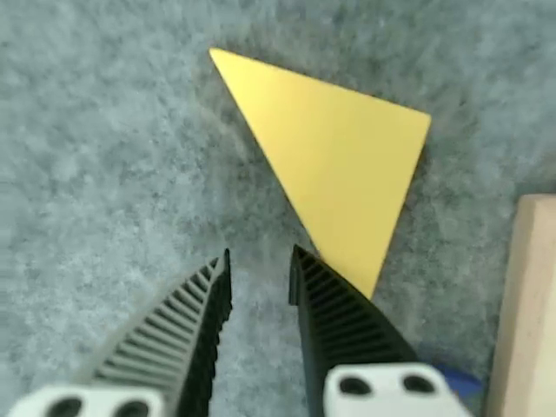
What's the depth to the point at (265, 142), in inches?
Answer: about 4.8 in
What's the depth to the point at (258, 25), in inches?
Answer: about 4.8 in
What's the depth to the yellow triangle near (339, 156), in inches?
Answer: about 4.8 in
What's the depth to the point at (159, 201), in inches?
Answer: about 5.1 in
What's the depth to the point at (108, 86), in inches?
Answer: about 4.8 in
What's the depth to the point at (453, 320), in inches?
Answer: about 5.6 in
